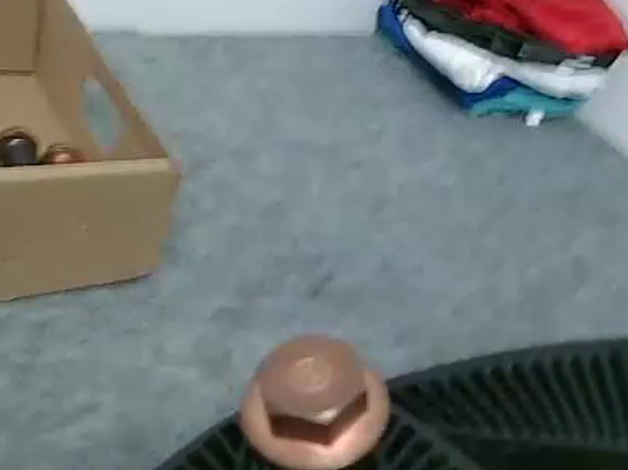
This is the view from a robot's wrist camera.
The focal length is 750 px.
Q1. Given 19 centimeters, is the spot at pixel (x=620, y=441) nearer the camera than that?
A1. Yes

Q2. Is the spot at pixel (x=315, y=381) more in the foreground than the spot at pixel (x=603, y=399)?
A2. Yes

Q3. How far away does the spot at pixel (x=501, y=436) sit from the point where this was shot? Use centimeters. Number only.
A3. 13.3

Q4. What's farther from the viewpoint: the spot at pixel (x=585, y=419) or the spot at pixel (x=17, y=12)?
A4. spot at pixel (x=17, y=12)

Q5. How far away does the spot at pixel (x=441, y=409) sit from the point where this was shot? Use centimeters. Number only.
A5. 13.9

Q6. In the actual world, the spot at pixel (x=441, y=409) is how far from the spot at pixel (x=501, y=436)? Use centimeters. Number only.
A6. 1.2

Q7. Using depth, how far is the spot at pixel (x=603, y=399) from the spot at pixel (x=620, y=441)? Use centimeters. Number only.
A7. 0.8

